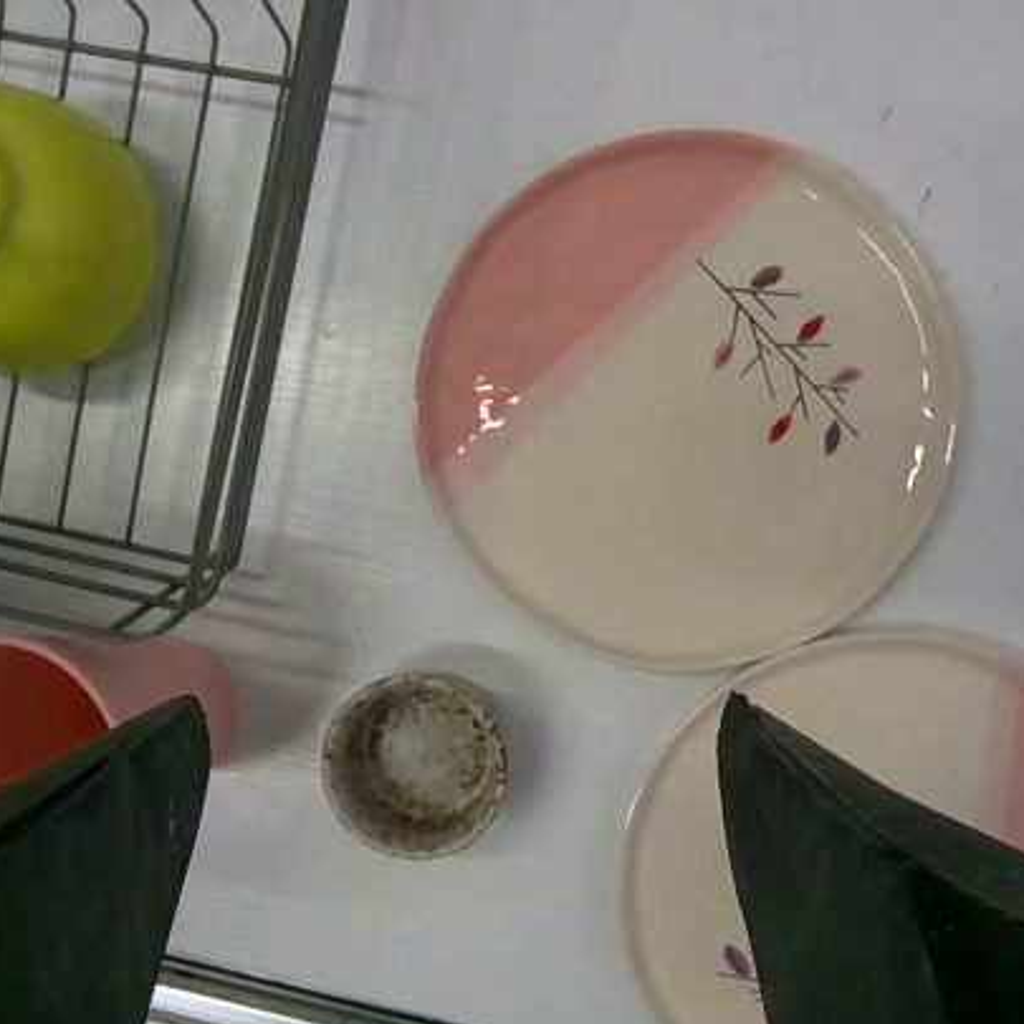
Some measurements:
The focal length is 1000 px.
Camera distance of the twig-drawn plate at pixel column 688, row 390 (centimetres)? around 39.5 cm
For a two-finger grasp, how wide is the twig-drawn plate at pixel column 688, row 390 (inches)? around 8.2 in
